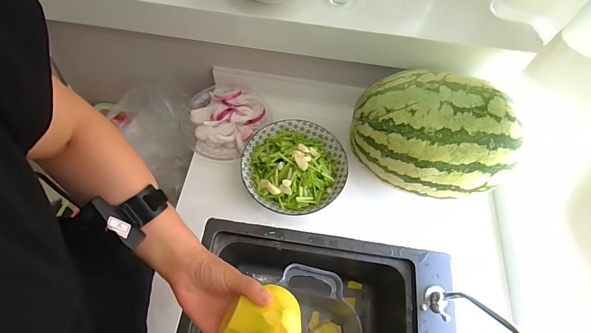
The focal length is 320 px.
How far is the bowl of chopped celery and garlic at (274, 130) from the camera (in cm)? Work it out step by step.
Endpoints: (240, 167), (348, 167)
Real size ≈ 20.9 cm
Size in the image = 348 - 240 = 108 px
Distance from the camera = focal length · real size / size in the image = 320 · 20.9 / 108 = 61.9 cm
